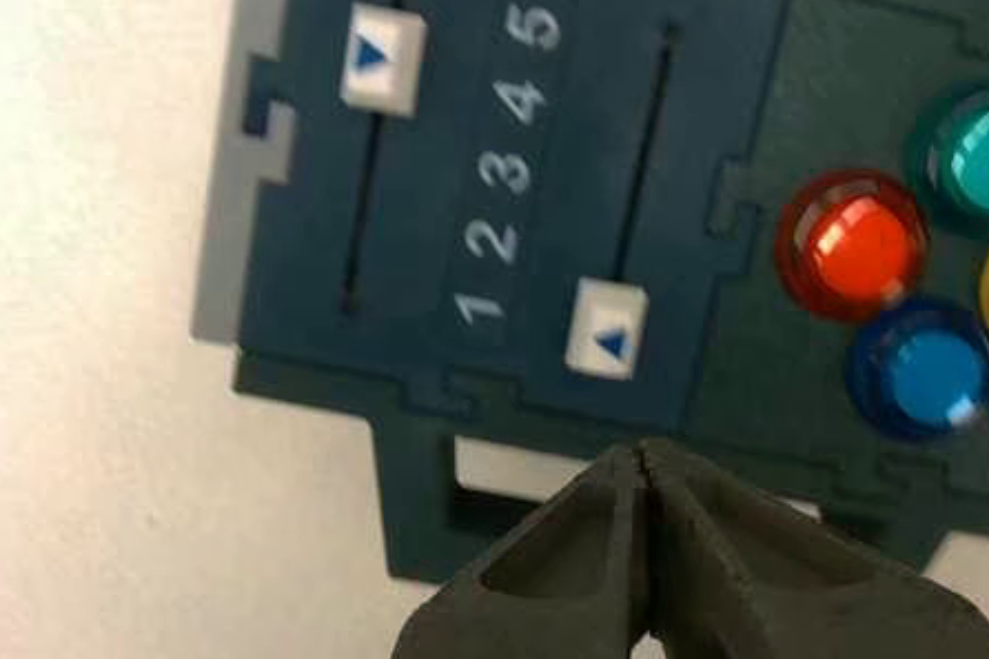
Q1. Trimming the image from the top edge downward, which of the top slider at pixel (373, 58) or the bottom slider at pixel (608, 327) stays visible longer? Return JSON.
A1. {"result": "the bottom slider"}

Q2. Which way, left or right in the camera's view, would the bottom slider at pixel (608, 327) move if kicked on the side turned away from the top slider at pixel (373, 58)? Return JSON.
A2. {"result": "left"}

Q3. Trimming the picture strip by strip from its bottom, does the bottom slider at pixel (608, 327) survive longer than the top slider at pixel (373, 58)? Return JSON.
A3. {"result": "no"}

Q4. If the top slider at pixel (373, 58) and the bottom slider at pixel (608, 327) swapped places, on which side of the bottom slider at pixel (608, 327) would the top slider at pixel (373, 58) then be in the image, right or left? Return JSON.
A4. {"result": "right"}

